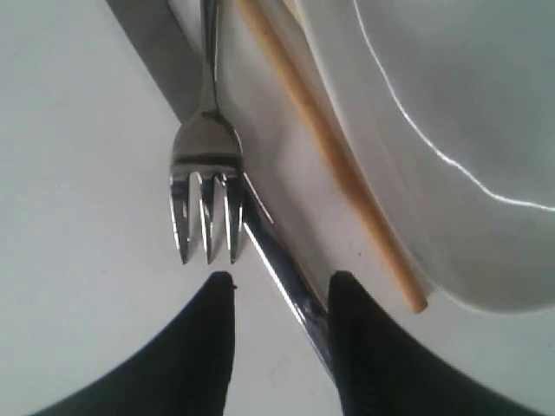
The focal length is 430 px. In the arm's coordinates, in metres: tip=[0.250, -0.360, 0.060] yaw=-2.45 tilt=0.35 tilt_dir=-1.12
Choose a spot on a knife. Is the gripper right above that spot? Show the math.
Knife: pixel (276, 247)
Going straight down, the gripper lands at: (273, 278)
Gap right in the image ≈ 0.001 m
Gap up in the image ≈ 0.011 m
Image right, in the arm's axes = (cos(yaw), sin(yaw)) = (cos(-2.45), sin(-2.45)) = (-0.770, -0.638)
Image up, in the arm's axes = (-sin(yaw), cos(yaw)) = (0.638, -0.770)
Move = gap right * image right + gap up * image up = 0.001 * (-0.770, -0.638) + 0.011 * (0.638, -0.770) = (0.006, -0.009) m
Target = tip + move = (0.250, -0.360) + (0.006, -0.009) = (0.256, -0.369) m
Length of the move = sqrt(0.006^2 + (-0.009)^2) = 0.011 m
Lined up (within 0.02 m)? 0.011 < 0.02, so yes
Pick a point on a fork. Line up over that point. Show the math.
Fork: pixel (206, 165)
Going straight down, the gripper lands at: (273, 278)
Gap right in the image ≈ -0.022 m
Gap up in the image ≈ 0.039 m
Image right, in the arm's axes = (cos(yaw), sin(yaw)) = (cos(-2.45), sin(-2.45)) = (-0.770, -0.638)
Image up, in the arm's axes = (-sin(yaw), cos(yaw)) = (0.638, -0.770)
Move = gap right * image right + gap up * image up = -0.022 * (-0.770, -0.638) + 0.039 * (0.638, -0.770) = (0.042, -0.016) m
Target = tip + move = (0.250, -0.360) + (0.042, -0.016) = (0.292, -0.376) m
Length of the move = sqrt(0.042^2 + (-0.016)^2) = 0.045 m
Lined up already (within 0.02 m)? 0.045 >= 0.02, so no
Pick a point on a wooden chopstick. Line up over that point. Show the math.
Wooden chopstick: pixel (334, 152)
Going straight down, the gripper lands at: (273, 278)
Gap right in the image ≈ 0.021 m
Gap up in the image ≈ 0.045 m
Image right, in the arm's axes = (cos(yaw), sin(yaw)) = (cos(-2.45), sin(-2.45)) = (-0.770, -0.638)
Image up, in the arm's axes = (-sin(yaw), cos(yaw)) = (0.638, -0.770)
Move = gap right * image right + gap up * image up = 0.021 * (-0.770, -0.638) + 0.045 * (0.638, -0.770) = (0.013, -0.048) m
Target = tip + move = (0.250, -0.360) + (0.013, -0.048) = (0.263, -0.408) m
Length of the move = sqrt(0.013^2 + (-0.048)^2) = 0.050 m
Lined up already (within 0.02 m)? 0.050 >= 0.02, so no
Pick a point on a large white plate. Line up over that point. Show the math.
Large white plate: pixel (451, 121)
Going straight down, the gripper lands at: (273, 278)
Gap right in the image ≈ 0.064 m
Gap up in the image ≈ 0.055 m
Image right, in the arm's axes = (cos(yaw), sin(yaw)) = (cos(-2.45), sin(-2.45)) = (-0.770, -0.638)
Image up, in the arm's axes = (-sin(yaw), cos(yaw)) = (0.638, -0.770)
Move = gap right * image right + gap up * image up = 0.064 * (-0.770, -0.638) + 0.055 * (0.638, -0.770) = (-0.014, -0.083) m
Target = tip + move = (0.250, -0.360) + (-0.014, -0.083) = (0.236, -0.443) m
Length of the move = sqrt((-0.014)^2 + (-0.083)^2) = 0.084 m
Lined up already (within 0.02 m)? 0.084 >= 0.02, so no
